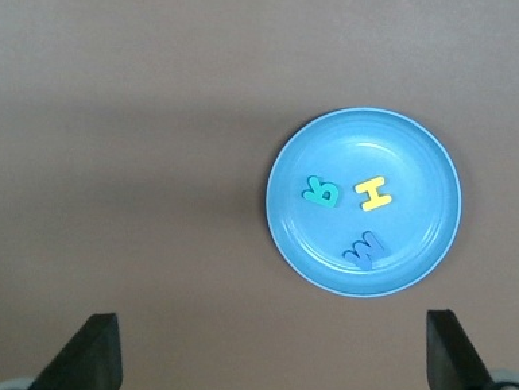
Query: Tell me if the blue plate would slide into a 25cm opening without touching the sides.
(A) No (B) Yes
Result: B
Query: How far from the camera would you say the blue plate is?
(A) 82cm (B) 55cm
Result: B
